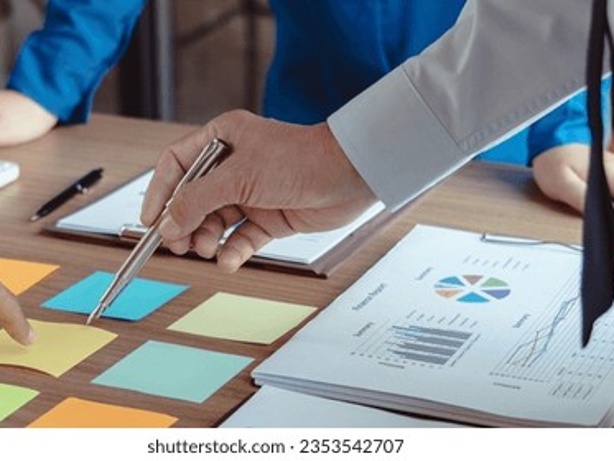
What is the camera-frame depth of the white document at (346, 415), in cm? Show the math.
Opposite edges: (218, 427), (474, 427)
Real size across the view ≈ 19.8 cm
Apparent size = 474 - 218 = 256 px
Focal length ≈ 1490 px
Distance = focal length · real size / apparent size = 1490 · 19.8 / 256 = 115.2 cm
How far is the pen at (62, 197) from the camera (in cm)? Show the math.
Opposite edges: (29, 220), (104, 169)
Real size across the view ≈ 10.4 cm
Apparent size = √((104 - 29)² + (220 - 169)²) = 91 px
Distance = focal length · real size / apparent size = 1490 · 10.4 / 91 = 170.3 cm
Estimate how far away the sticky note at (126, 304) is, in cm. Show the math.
Opposite edges: (41, 306), (187, 286)
Real size across the view ≈ 13.9 cm
Apparent size = √((187 - 41)² + (306 - 286)²) = 147 px
Distance = focal length · real size / apparent size = 1490 · 13.9 / 147 = 140.9 cm
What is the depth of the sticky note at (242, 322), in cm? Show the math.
Opposite edges: (167, 328), (317, 309)
Real size across the view ≈ 13.7 cm
Apparent size = √((317 - 167)² + (328 - 309)²) = 151 px
Distance = focal length · real size / apparent size = 1490 · 13.7 / 151 = 135.2 cm
